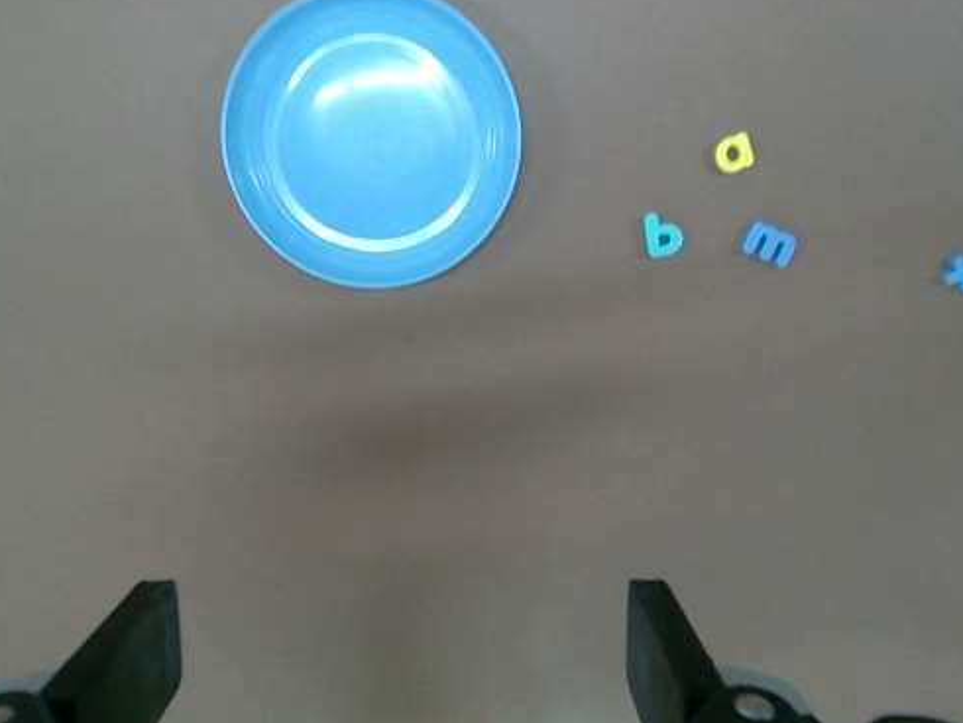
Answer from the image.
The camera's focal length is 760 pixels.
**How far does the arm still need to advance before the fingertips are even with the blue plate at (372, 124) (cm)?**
approx. 37.0 centimetres

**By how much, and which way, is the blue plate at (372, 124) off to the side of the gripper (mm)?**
46 millimetres left

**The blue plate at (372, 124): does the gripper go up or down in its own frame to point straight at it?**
up

